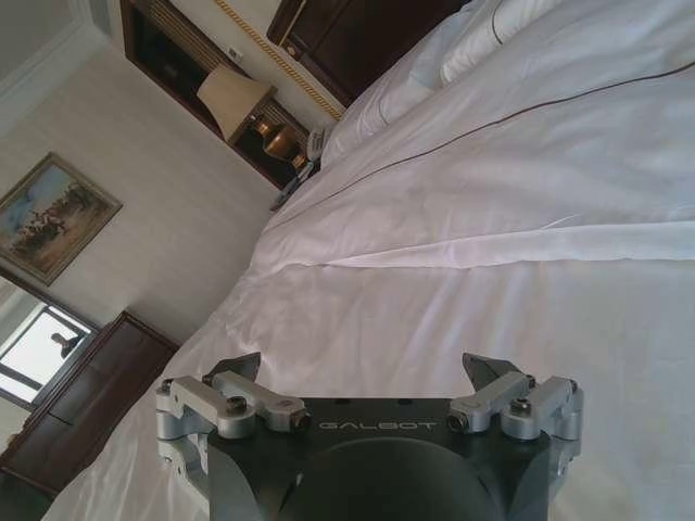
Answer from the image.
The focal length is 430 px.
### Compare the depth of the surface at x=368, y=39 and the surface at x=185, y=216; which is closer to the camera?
the surface at x=368, y=39

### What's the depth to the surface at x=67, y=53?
321 cm

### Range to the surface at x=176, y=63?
326 cm

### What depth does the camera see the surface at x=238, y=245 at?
367 cm

